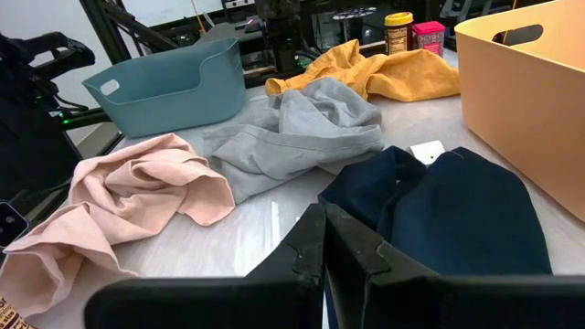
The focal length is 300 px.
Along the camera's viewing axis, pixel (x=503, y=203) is 243 mm out.
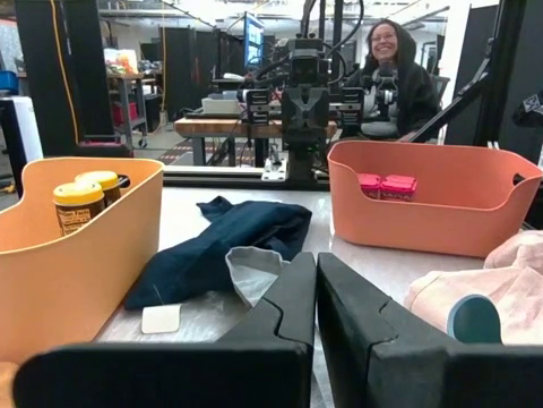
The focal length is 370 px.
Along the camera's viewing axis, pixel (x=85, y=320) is 323 mm out.
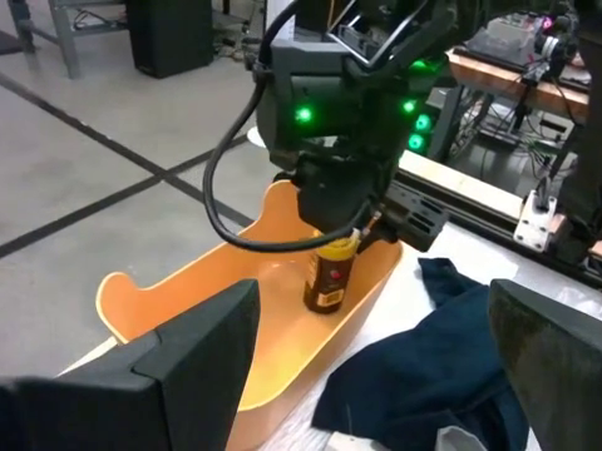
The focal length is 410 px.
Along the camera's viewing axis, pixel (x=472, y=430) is 374 mm out.
